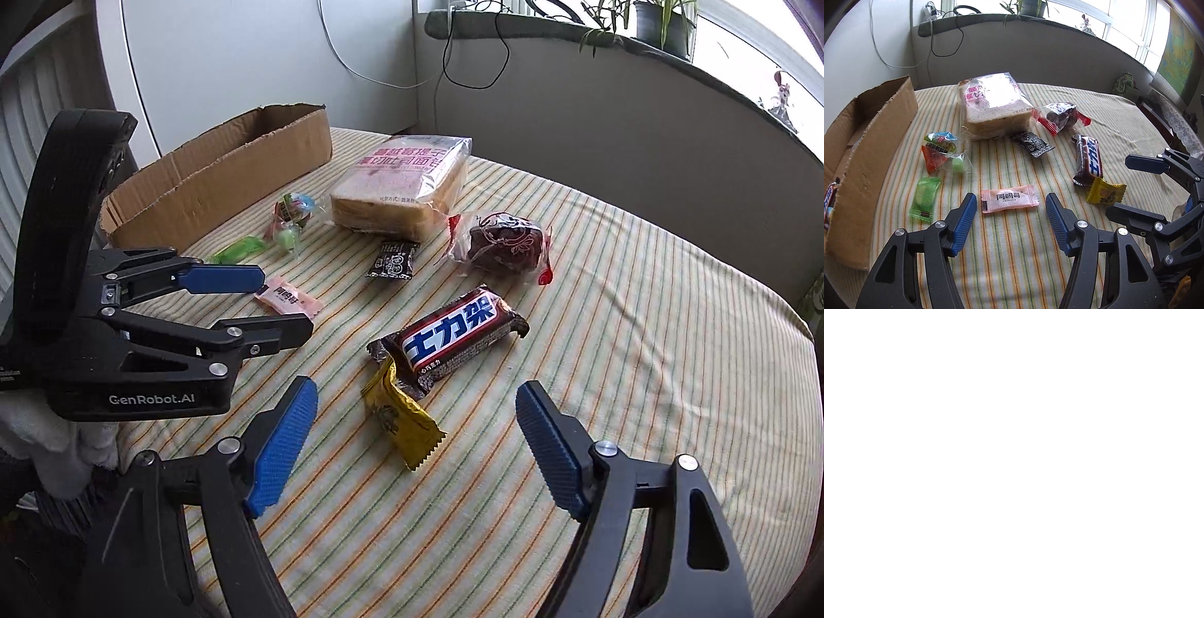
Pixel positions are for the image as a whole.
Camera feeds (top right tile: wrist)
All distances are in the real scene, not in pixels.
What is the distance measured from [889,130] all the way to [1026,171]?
16.6 centimetres

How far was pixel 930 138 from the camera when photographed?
143mm

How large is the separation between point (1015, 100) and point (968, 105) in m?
0.056

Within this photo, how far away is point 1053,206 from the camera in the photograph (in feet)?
0.321

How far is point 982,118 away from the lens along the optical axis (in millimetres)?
152

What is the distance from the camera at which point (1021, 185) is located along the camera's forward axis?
13.9 centimetres

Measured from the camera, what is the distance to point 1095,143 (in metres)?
0.161

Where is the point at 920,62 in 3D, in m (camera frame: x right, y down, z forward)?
(-0.412, -0.433, 0.462)

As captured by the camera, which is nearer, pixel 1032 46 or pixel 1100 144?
pixel 1100 144

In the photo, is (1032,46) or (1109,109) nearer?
(1109,109)

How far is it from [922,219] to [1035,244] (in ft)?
0.318

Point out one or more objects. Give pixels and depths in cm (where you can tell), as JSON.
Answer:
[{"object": "black sachet", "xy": [1032, 143], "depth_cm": 16.1}, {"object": "chair", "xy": [1161, 118]}, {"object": "pink candy packet", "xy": [1010, 199], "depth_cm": 12.3}, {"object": "colourful jelly pack", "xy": [941, 149], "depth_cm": 13.9}, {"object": "cardboard box", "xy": [871, 140]}, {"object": "bagged bread loaf", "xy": [990, 107], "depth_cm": 16.1}]

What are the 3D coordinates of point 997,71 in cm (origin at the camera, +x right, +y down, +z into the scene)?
(-6.4, -39.3, 58.3)

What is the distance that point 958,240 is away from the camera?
0.071m

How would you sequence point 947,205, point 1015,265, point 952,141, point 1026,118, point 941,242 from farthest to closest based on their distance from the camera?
point 1026,118 > point 952,141 > point 947,205 > point 1015,265 > point 941,242

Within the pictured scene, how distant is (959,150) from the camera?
159 mm

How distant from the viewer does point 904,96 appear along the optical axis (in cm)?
14.4

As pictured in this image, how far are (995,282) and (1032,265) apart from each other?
32mm
